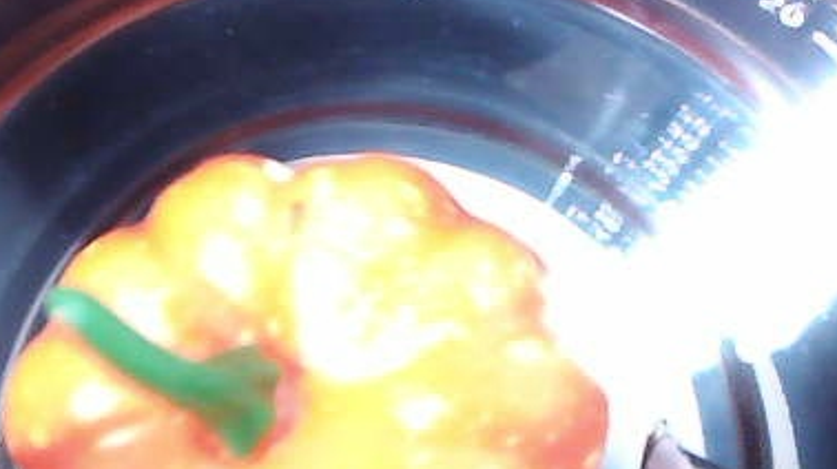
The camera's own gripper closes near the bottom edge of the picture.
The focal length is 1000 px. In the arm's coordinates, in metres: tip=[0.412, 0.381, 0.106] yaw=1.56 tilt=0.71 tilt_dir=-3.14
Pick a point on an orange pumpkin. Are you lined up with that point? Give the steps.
Orange pumpkin: pixel (311, 447)
Spot straight below the gripper: (293, 459)
Offset right in the image ≈ 0.002 m
Offset up in the image ≈ -0.002 m
Image right, in the arm's axes = (cos(yaw), sin(yaw)) = (cos(1.56), sin(1.56)) = (0.011, 1.000)
Image up, in the arm's axes = (-sin(yaw), cos(yaw)) = (-1.000, 0.011)
Move = offset right * image right + offset up * image up = 0.002 * (0.011, 1.000) + (-0.002) * (-1.000, 0.011) = (0.002, 0.002) m
Goal = tip + move = (0.412, 0.381) + (0.002, 0.002) = (0.414, 0.383) m
Distance to move = sqrt(0.002^2 + 0.002^2) = 0.003 m
Lined up (within 0.02 m)? 0.003 < 0.02, so yes
